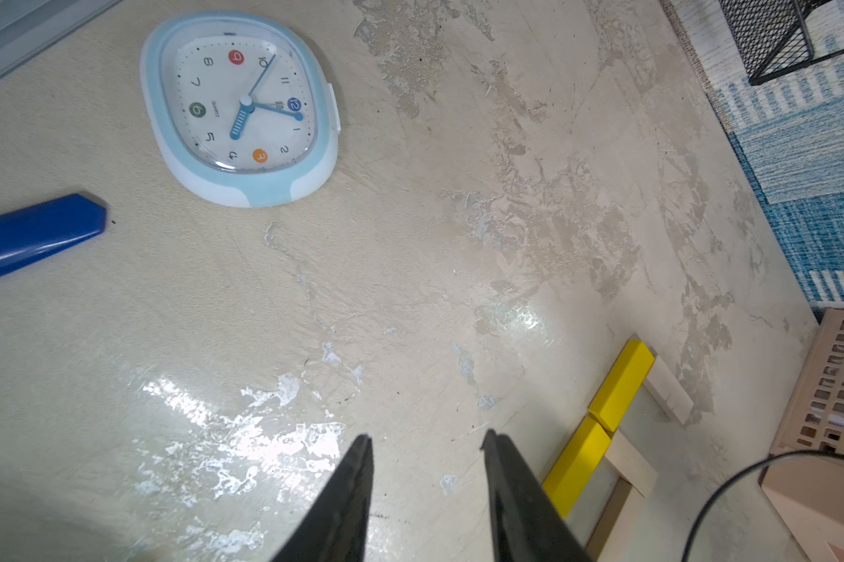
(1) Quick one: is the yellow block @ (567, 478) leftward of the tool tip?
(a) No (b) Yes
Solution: a
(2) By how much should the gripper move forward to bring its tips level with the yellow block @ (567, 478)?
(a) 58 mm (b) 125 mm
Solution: b
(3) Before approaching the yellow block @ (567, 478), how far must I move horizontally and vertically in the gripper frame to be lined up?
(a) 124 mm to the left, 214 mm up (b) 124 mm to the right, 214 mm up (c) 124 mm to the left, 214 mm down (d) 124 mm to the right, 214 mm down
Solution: d
